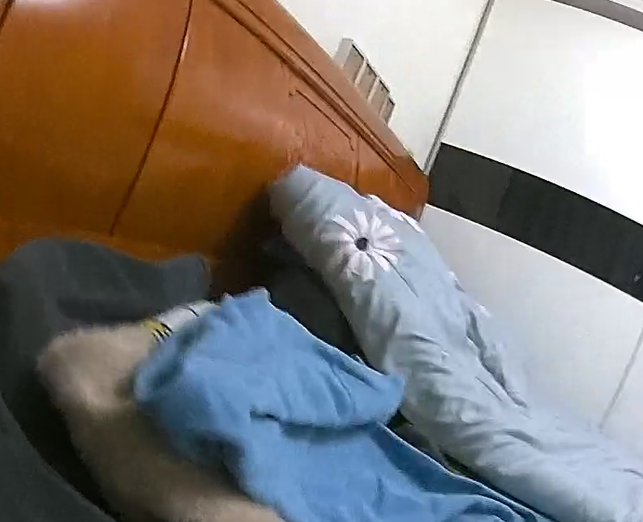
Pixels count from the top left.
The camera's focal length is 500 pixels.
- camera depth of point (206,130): 0.688 metres
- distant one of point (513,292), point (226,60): point (513,292)
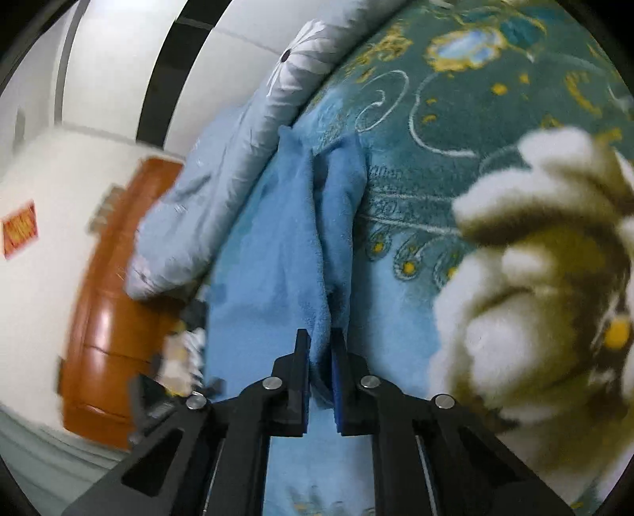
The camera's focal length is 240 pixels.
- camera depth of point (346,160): 0.173 metres
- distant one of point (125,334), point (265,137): point (125,334)
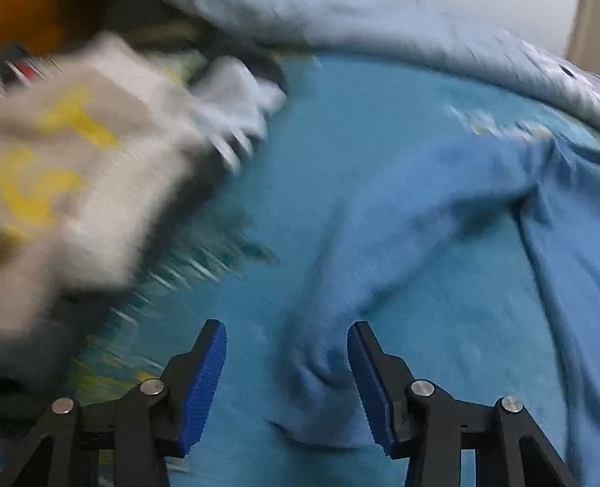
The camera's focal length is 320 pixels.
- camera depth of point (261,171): 0.226 metres
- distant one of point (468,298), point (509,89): point (509,89)
